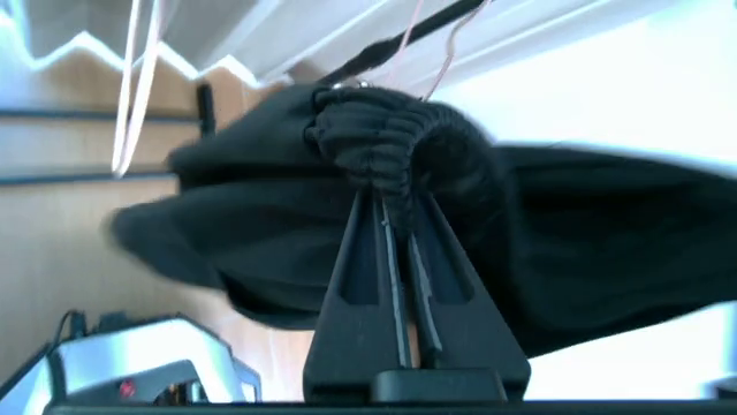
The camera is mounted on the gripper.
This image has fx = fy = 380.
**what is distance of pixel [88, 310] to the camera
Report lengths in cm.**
99.2 cm.

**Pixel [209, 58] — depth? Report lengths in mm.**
1066 mm.

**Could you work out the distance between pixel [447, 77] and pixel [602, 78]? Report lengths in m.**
0.552 m.

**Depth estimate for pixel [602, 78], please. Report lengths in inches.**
48.3 in.

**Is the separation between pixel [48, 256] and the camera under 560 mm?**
No.

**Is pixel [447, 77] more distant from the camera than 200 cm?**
No.

